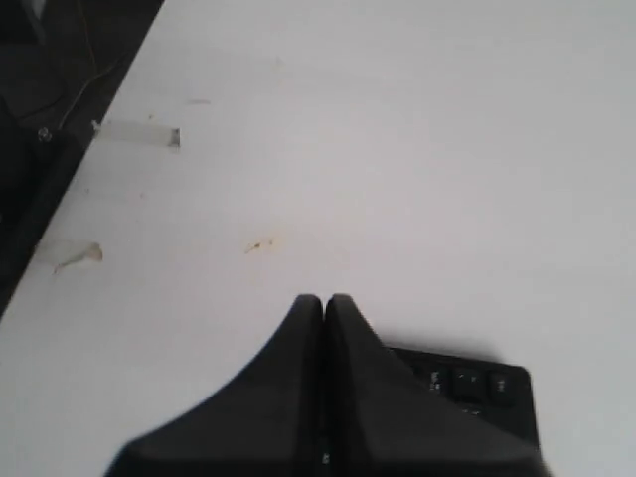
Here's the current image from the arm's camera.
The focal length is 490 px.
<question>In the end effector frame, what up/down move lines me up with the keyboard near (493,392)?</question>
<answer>down by 114 mm</answer>
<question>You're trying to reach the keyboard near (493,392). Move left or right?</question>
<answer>right</answer>
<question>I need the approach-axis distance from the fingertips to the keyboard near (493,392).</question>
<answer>124 mm</answer>
